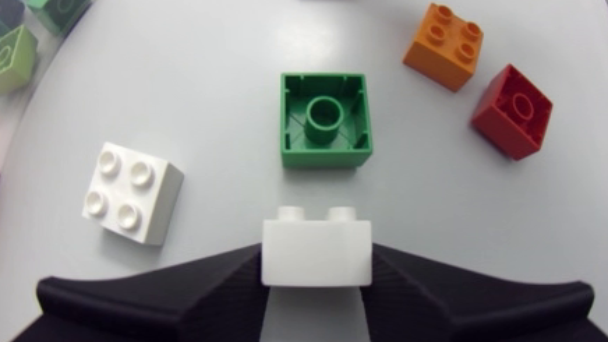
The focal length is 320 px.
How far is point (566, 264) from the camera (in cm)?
12.5
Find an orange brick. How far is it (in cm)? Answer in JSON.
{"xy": [445, 45], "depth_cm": 12.9}
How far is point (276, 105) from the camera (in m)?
0.134
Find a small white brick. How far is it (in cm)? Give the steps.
Location: (317, 247)
Endpoints: (262, 247), (371, 247)
Span in the image = 371 − 262 = 109 px
Real span ≈ 3.2 cm
Distance from the camera = focal length × real span ÷ span in the image = 320 × 3.2 ÷ 109 = 9.4 cm
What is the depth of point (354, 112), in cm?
12.3
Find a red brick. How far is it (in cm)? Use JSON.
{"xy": [509, 110], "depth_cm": 12.4}
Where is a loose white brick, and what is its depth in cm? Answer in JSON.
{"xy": [133, 193], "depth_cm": 10.1}
